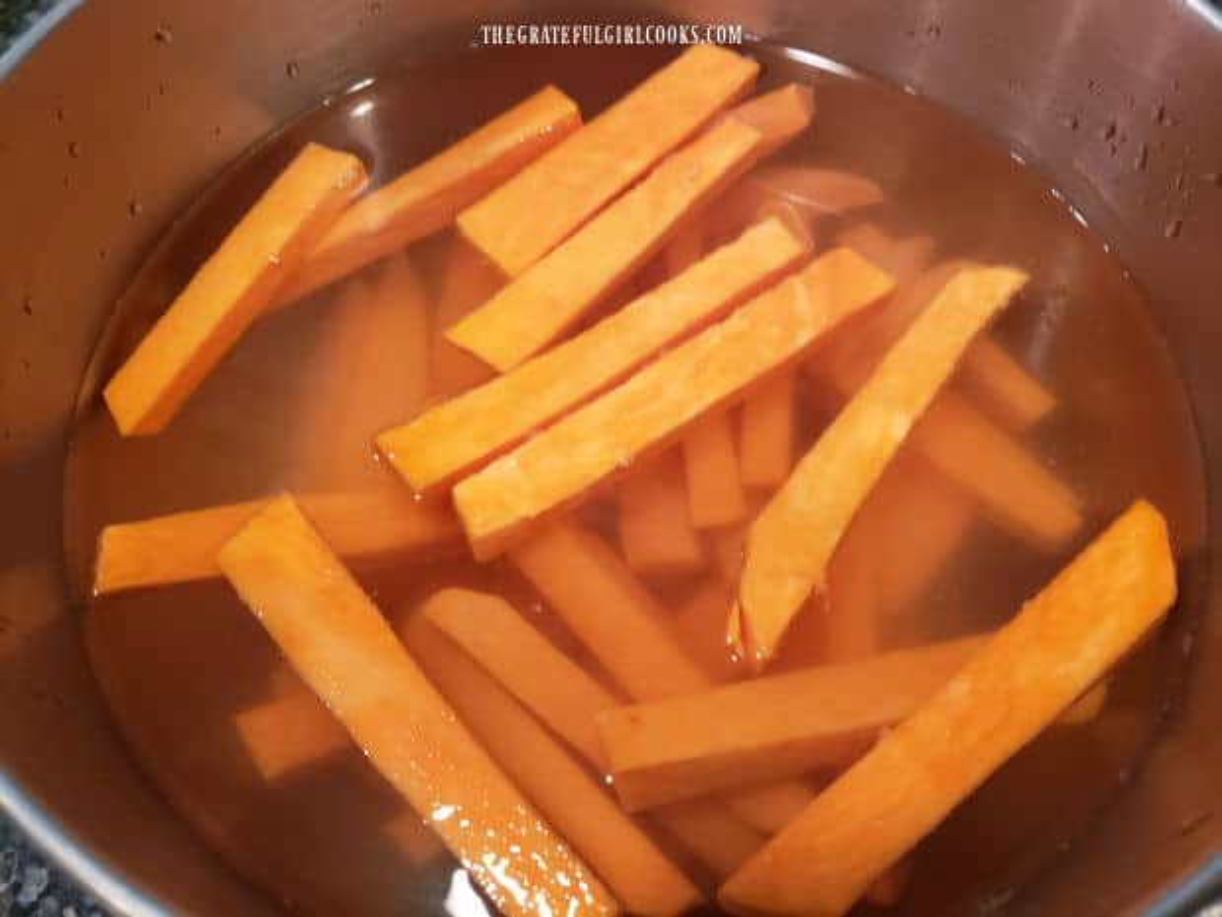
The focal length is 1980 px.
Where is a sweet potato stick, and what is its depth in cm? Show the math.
Position in the image: (663, 399)
Endpoints: (466, 529), (872, 265)
Span in the image = √((872 − 466)² + (529 − 265)²) = 484 px
Physical span ≈ 8.5 cm
Depth = focal length × physical span ÷ span in the image = 1980 × 8.5 ÷ 484 = 34.8 cm
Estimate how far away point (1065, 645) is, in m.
0.326
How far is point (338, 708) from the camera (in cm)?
32.5
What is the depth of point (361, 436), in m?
0.366
